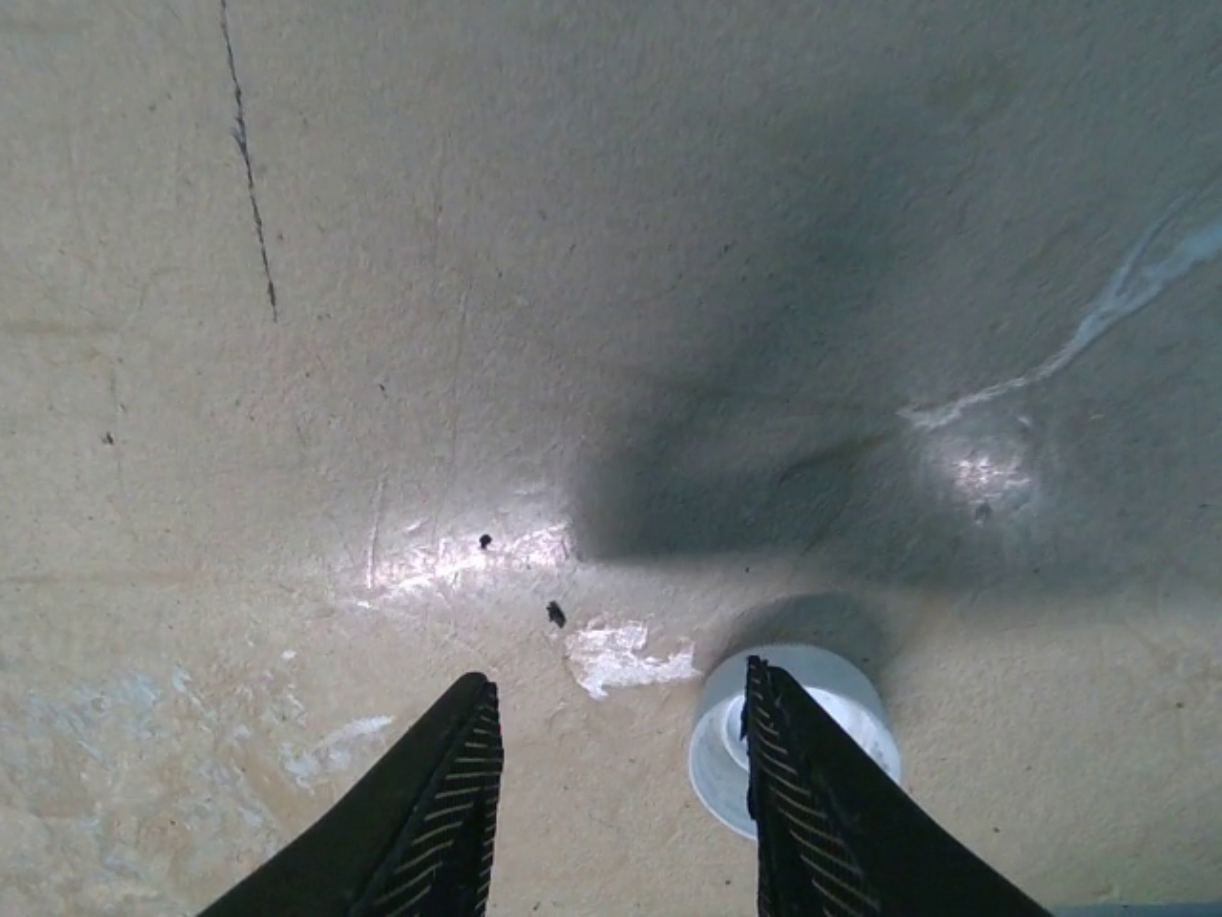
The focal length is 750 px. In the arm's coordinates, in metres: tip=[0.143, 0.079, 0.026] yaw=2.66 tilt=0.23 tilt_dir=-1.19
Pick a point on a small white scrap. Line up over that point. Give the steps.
Small white scrap: pixel (632, 656)
Going straight down, the gripper lands at: (651, 607)
Error right in the picture ≈ -0.003 m
Error up in the picture ≈ -0.009 m
Picture right, in the arm's axes = (cos(yaw), sin(yaw)) = (cos(2.66), sin(2.66)) = (-0.886, 0.463)
Picture up, in the arm's axes = (-sin(yaw), cos(yaw)) = (-0.463, -0.886)
Move = error right × picture right + error up × picture up = -0.003 × (-0.886, 0.463) + (-0.009) × (-0.463, -0.886) = (0.007, 0.007) m
Goal = tip + move = (0.143, 0.079) + (0.007, 0.007) = (0.150, 0.086) m
Length of the move = √(0.007² + 0.007²) = 0.010 m
Lined up already (within 0.02 m)? 0.010 < 0.02, so yes
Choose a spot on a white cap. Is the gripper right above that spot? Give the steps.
White cap: pixel (846, 686)
Going straight down, the gripper lands at: (651, 607)
Error right in the picture ≈ 0.031 m
Error up in the picture ≈ -0.007 m
Picture right, in the arm's axes = (cos(yaw), sin(yaw)) = (cos(2.66), sin(2.66)) = (-0.886, 0.463)
Picture up, in the arm's axes = (-sin(yaw), cos(yaw)) = (-0.463, -0.886)
Move = error right × picture right + error up × picture up = 0.031 × (-0.886, 0.463) + (-0.007) × (-0.463, -0.886) = (-0.024, 0.021) m
Goal = tip + move = (0.143, 0.079) + (-0.024, 0.021) = (0.119, 0.100) m
Length of the move = √((-0.024)² + 0.021²) = 0.032 m
Lined up (within 0.02 m)? 0.032 ≥ 0.02, so no
